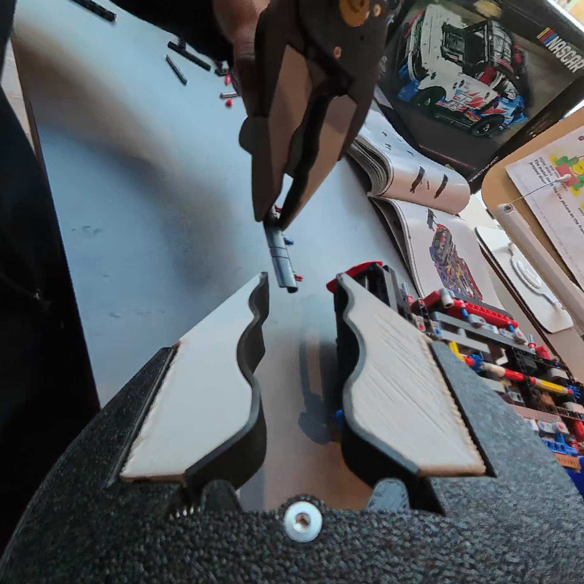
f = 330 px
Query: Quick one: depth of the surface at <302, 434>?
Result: 20.8 cm.
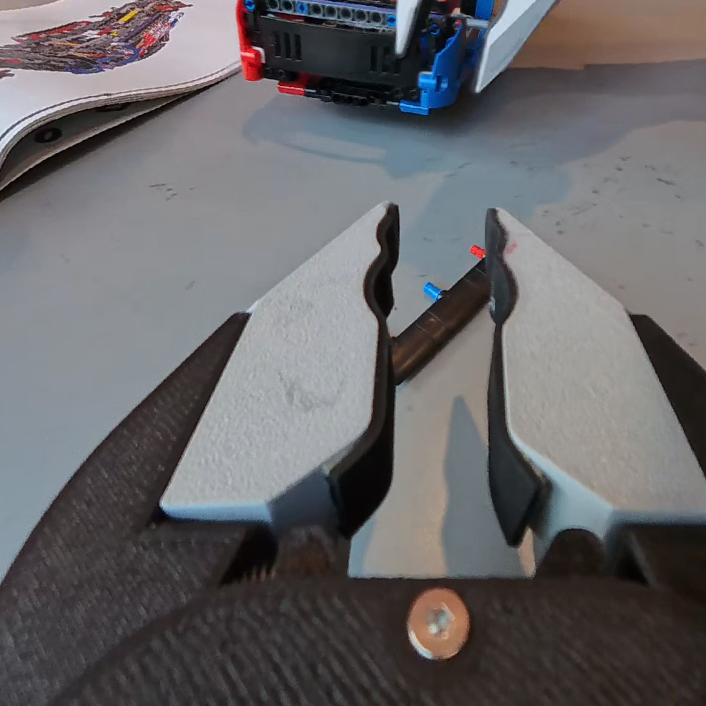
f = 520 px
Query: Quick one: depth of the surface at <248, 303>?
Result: 23.3 cm.
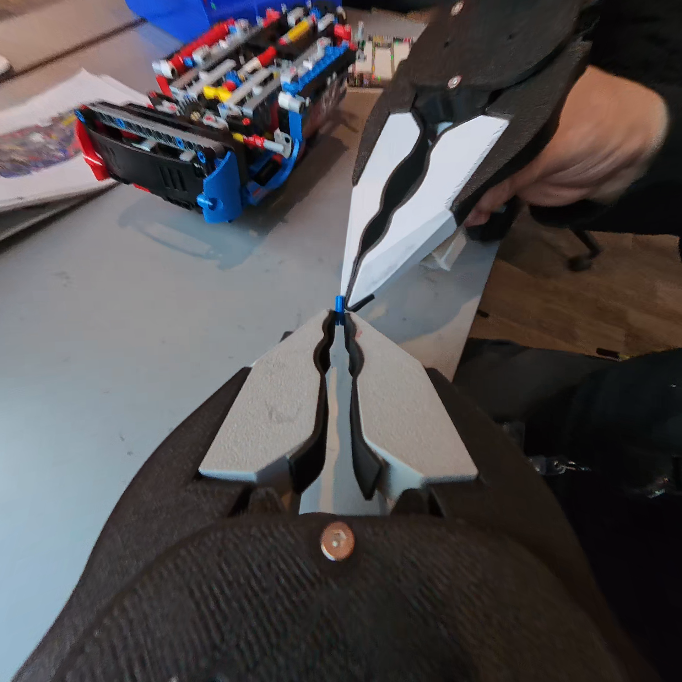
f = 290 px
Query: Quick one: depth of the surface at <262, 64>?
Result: 23.0 cm.
